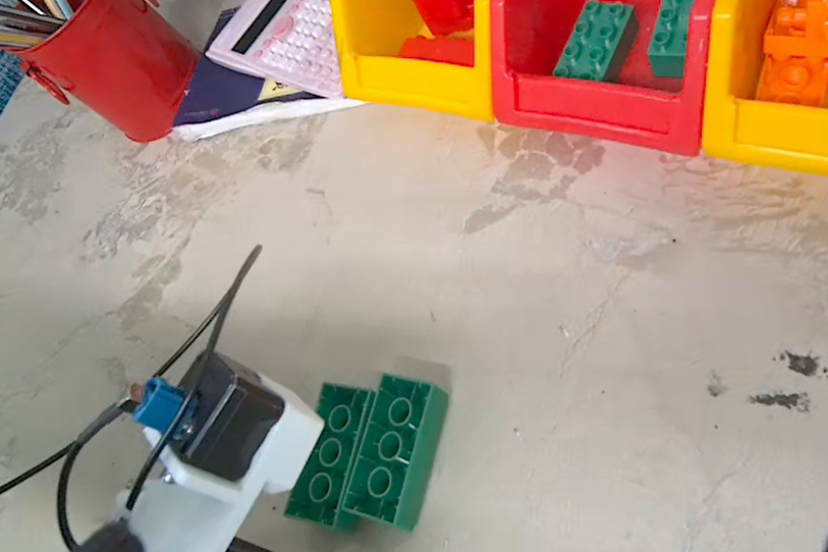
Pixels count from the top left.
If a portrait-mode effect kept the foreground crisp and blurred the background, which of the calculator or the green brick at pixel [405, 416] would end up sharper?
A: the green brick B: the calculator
A
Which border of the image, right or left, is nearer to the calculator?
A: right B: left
B
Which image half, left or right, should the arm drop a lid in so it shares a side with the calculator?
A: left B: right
A
